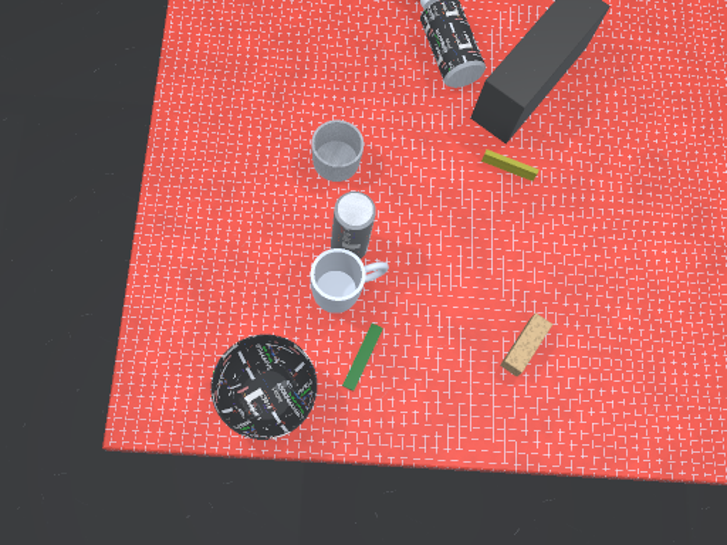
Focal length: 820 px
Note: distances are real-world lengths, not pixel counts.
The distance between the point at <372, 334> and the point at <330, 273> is 10 cm.
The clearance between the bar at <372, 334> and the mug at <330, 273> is 4 cm.
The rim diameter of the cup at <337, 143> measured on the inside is 7 cm.
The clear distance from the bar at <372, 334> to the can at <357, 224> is 9 cm.
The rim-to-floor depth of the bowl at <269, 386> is 6 cm.
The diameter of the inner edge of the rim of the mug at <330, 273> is 6 cm.
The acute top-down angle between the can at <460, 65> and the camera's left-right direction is 73°.
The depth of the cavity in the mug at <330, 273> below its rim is 7 cm.
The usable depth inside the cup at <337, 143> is 5 cm.
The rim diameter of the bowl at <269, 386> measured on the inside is 13 cm.
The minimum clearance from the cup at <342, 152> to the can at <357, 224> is 7 cm.
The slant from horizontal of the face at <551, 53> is 0°.
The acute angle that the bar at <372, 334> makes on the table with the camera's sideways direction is 65°.
